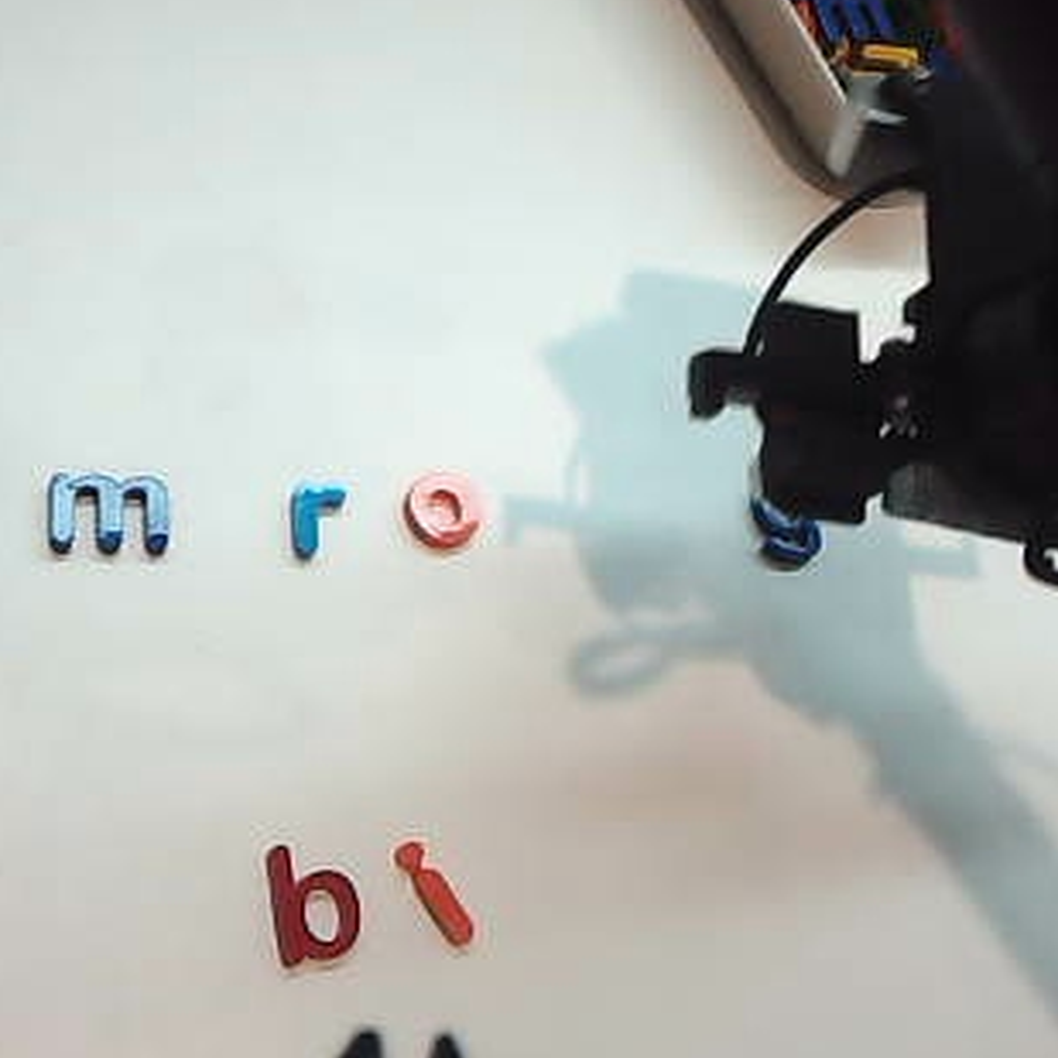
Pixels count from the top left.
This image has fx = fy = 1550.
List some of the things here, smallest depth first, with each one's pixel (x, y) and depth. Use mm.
- red letter b: [296, 943], 422 mm
- red letter i: [443, 905], 441 mm
- blue letter m: [111, 494], 460 mm
- colorful plastic letter: [313, 501], 481 mm
- colorful plastic letter: [443, 511], 500 mm

